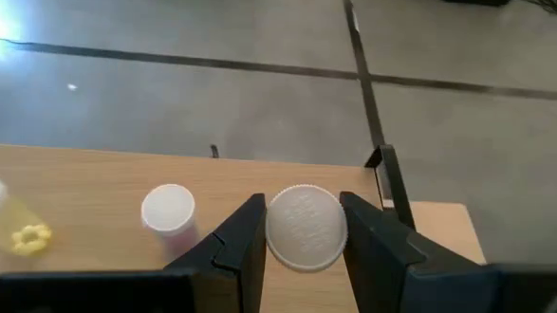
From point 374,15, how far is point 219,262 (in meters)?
2.667

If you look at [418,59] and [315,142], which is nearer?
[315,142]

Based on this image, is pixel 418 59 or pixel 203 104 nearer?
pixel 203 104

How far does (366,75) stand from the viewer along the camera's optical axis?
194.8 centimetres

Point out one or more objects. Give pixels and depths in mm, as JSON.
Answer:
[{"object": "white-capped bottle", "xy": [306, 227], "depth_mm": 93}, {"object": "shelf", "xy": [89, 181], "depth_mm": 223}]

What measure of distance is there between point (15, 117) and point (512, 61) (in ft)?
10.160

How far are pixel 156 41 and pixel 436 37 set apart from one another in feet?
6.532

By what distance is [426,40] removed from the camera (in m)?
2.243

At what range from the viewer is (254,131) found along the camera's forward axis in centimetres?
156.7

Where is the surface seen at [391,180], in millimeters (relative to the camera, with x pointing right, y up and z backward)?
(79, -17, -216)

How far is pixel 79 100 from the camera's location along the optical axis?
5.104ft

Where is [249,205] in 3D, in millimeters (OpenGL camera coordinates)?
(-9, -15, -95)

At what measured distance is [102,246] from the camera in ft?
0.653

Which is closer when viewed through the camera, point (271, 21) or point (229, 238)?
point (229, 238)

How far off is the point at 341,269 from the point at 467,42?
8.714 ft

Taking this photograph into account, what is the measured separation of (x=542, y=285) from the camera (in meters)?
0.036

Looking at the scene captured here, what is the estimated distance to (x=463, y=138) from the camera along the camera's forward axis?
167.6 centimetres

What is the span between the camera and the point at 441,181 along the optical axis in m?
1.487
